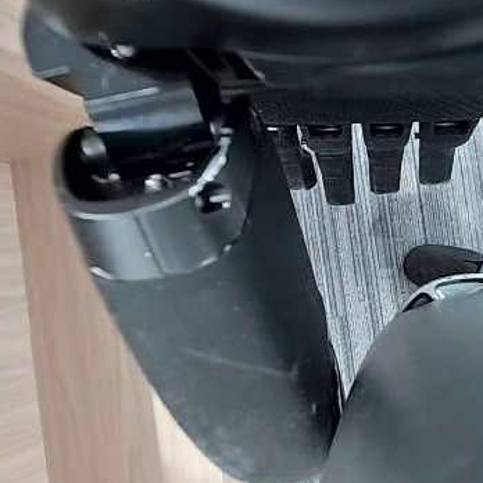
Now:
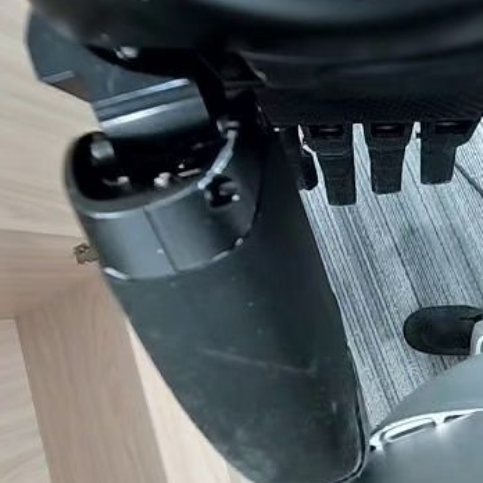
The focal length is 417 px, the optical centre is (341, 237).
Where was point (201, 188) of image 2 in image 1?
moved
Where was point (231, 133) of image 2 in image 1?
on the gripper
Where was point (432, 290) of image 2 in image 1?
[441, 229]
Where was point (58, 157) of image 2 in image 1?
out of view
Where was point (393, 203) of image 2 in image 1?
hidden
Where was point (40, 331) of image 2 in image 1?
[36, 181]
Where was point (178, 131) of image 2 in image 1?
on the gripper
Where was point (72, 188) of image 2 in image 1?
on the gripper
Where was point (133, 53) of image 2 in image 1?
on the gripper
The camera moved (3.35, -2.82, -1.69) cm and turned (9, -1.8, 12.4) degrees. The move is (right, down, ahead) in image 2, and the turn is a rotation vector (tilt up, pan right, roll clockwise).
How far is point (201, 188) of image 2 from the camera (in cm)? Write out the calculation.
Same point in image 1: it moved, so can't triangulate
Depth by eye ≈ 5.8 cm
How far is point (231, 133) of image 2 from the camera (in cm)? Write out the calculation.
Same point in image 1: it moves with the camera, so can't triangulate
Depth by eye ≈ 6.2 cm
